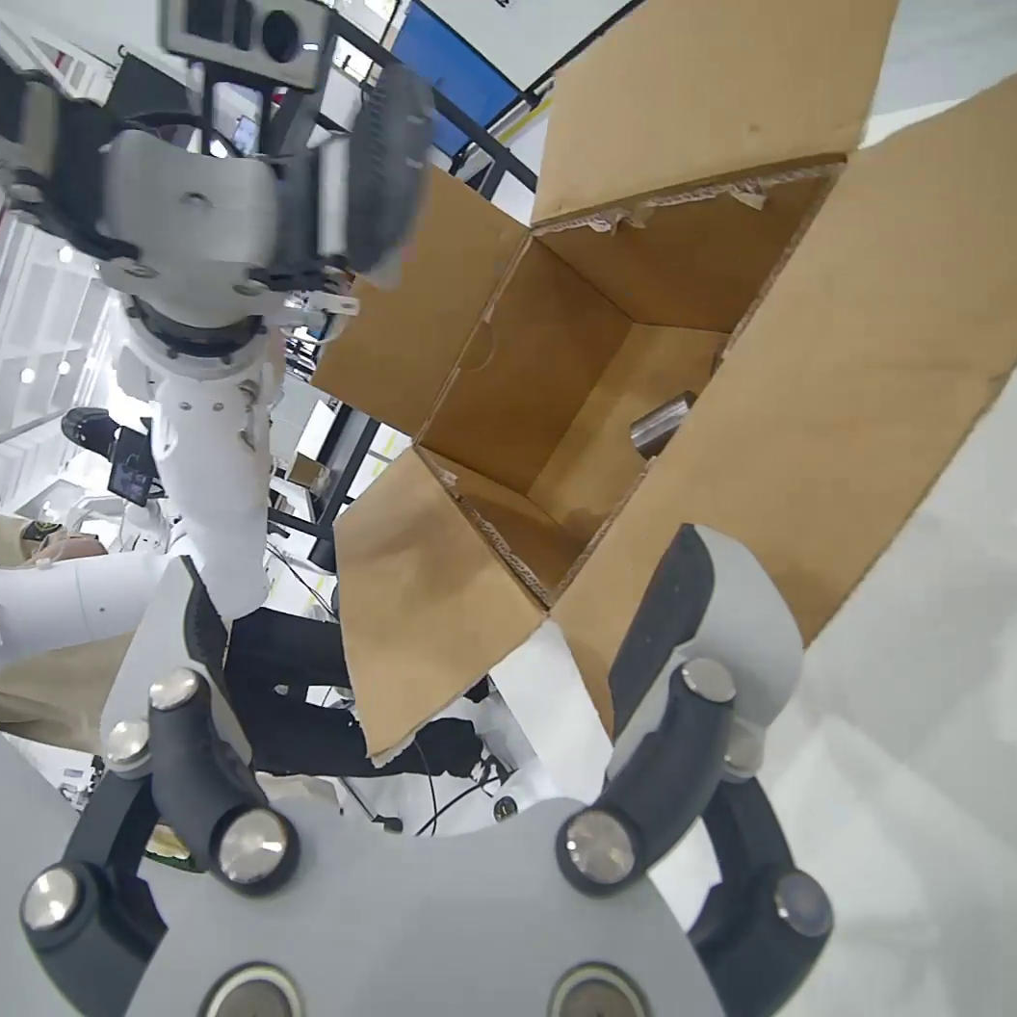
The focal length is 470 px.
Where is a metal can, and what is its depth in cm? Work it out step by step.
Pixel: (660, 424)
Edge pixels: (635, 449), (692, 392)
Span in pixels = sqrt((692 - 635)**2 + (449 - 392)**2) = 81 px
Real span ~ 6.2 cm
Depth = focal length * real span / span in pixels = 470 * 6.2 / 81 = 36.0 cm
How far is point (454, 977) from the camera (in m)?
0.048
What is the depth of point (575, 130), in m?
0.349
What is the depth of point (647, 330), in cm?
47.5
